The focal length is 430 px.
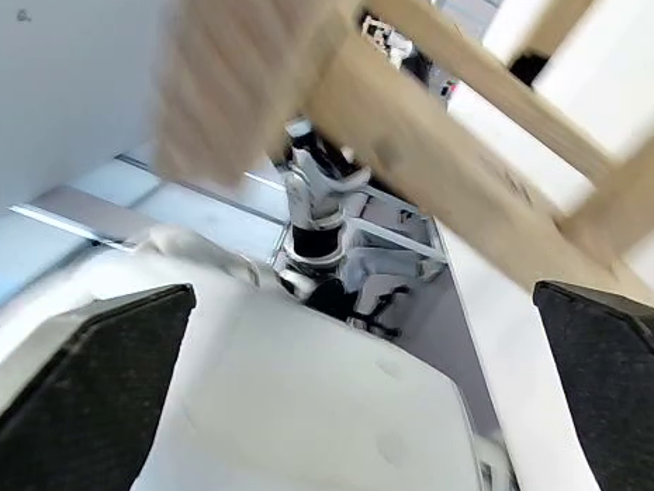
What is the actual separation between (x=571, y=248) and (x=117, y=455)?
0.474ft

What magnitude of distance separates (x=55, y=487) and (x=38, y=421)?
10mm

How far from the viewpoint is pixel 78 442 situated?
0.206 ft

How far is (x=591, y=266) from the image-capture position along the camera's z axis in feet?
0.469

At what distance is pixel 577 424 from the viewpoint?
0.078 meters

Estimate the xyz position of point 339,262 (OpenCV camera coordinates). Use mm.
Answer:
(16, 20, 508)

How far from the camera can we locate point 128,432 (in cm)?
7.4

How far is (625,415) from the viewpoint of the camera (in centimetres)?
6.3

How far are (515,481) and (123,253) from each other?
326 millimetres

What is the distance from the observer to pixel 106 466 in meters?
0.069

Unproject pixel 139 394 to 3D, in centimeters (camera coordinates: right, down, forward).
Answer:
(-3.4, 2.7, 7.8)

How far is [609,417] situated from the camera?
6.7cm

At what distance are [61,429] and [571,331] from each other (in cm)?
8.8

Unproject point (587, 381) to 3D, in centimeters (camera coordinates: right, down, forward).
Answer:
(4.8, 2.5, 7.5)

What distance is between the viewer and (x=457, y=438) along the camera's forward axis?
0.940 feet

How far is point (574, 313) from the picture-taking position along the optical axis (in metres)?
0.081
